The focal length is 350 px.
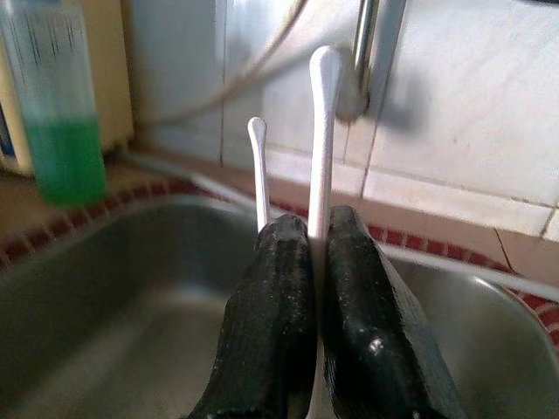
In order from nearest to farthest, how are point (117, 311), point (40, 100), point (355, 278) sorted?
point (355, 278), point (40, 100), point (117, 311)

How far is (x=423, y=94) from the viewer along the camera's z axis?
36.2 centimetres

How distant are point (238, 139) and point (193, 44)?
0.126 metres

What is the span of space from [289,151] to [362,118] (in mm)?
97

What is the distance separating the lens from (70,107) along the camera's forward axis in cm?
29.9

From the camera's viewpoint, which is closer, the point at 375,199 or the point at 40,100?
the point at 40,100

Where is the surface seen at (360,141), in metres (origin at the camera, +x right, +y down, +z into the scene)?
(0.093, -0.071, 0.401)

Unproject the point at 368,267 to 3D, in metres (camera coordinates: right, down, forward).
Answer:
(0.016, 0.012, 0.064)

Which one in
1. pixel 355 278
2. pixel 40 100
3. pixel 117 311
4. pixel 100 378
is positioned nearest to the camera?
pixel 355 278

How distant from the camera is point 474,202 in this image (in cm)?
38.4

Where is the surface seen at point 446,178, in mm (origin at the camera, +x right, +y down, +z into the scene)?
(186, -28, 385)

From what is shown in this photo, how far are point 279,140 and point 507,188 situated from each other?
0.847 feet

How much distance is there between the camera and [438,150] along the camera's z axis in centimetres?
37.7

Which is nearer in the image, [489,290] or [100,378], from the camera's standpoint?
[489,290]

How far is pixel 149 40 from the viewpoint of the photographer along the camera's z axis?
0.441 metres

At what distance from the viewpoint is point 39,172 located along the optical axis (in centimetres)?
32.2

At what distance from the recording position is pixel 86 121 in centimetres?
31.5

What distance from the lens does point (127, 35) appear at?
0.450 metres

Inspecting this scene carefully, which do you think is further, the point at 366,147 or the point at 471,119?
the point at 366,147

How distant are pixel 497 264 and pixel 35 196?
0.444 m

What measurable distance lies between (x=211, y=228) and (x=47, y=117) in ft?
0.616

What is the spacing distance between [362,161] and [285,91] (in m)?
0.121

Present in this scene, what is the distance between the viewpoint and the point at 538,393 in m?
0.242
